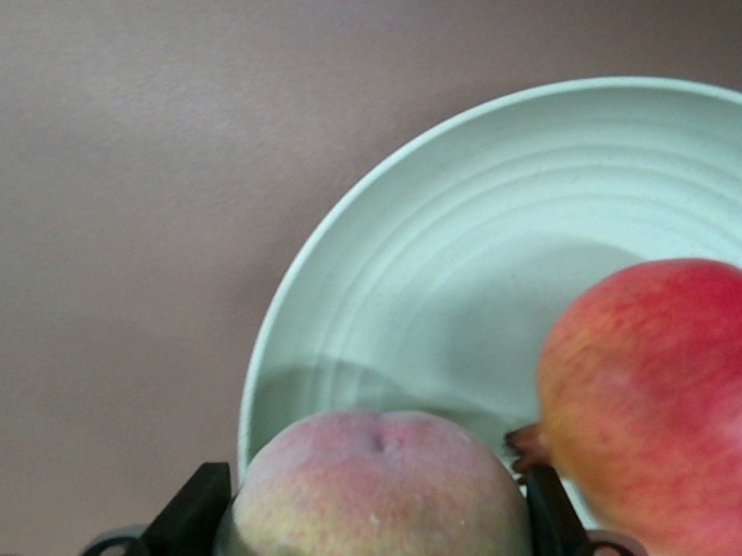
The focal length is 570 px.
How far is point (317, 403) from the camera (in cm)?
18.1
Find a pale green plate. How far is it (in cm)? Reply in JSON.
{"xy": [421, 299], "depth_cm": 18.7}
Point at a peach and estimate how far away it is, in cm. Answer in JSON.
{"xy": [368, 517], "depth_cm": 11.9}
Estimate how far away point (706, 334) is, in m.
0.130
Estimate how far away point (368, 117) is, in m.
0.187
